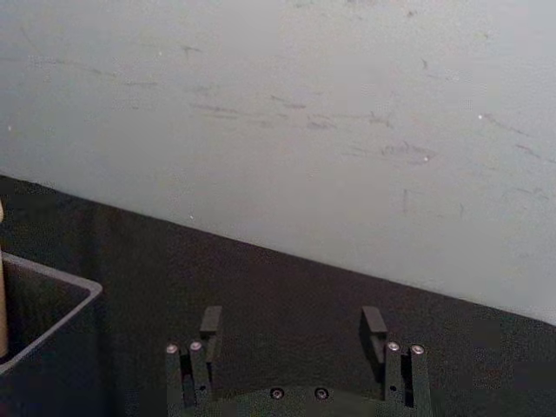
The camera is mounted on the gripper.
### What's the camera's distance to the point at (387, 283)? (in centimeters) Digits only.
39.4

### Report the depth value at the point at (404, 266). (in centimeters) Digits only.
41.1

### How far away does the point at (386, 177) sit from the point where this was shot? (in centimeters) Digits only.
37.8

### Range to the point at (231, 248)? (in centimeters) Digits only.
41.9

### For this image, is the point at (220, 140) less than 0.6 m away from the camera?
Yes

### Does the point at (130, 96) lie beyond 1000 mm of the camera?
No

